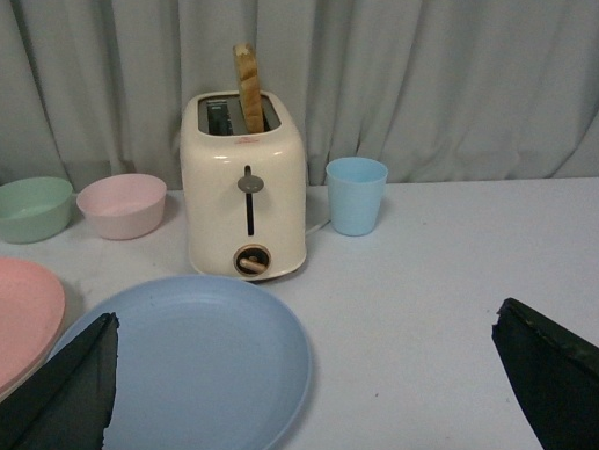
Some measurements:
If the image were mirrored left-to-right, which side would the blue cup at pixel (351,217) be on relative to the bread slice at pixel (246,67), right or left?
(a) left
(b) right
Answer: a
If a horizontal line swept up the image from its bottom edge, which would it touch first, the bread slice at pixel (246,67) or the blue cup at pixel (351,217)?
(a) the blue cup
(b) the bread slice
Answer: a
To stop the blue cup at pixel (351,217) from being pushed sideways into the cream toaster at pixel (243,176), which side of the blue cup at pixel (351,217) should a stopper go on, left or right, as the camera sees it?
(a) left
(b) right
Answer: a
